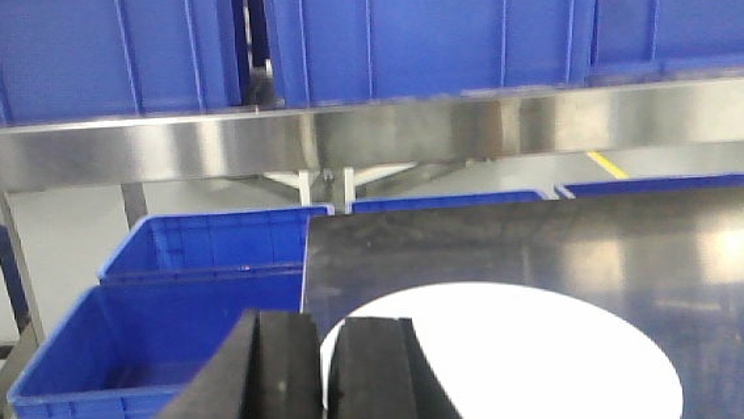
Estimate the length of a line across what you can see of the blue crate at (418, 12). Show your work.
Physical size ~ 32.3 cm
Edges: (268, 23), (595, 0)
Apparent size = sqrt((595 - 268)**2 + (23 - 0)**2) = 328 px
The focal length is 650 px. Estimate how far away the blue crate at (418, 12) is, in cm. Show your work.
Depth = focal length * physical size / apparent size = 650 * 32.3 / 328 = 64.0 cm
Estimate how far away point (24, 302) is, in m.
1.532
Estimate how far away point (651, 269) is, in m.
0.482
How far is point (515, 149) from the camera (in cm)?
62.0
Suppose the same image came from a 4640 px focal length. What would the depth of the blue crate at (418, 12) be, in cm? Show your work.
Depth = focal length * physical size / apparent size = 4640 * 32.3 / 328 = 456.9 cm
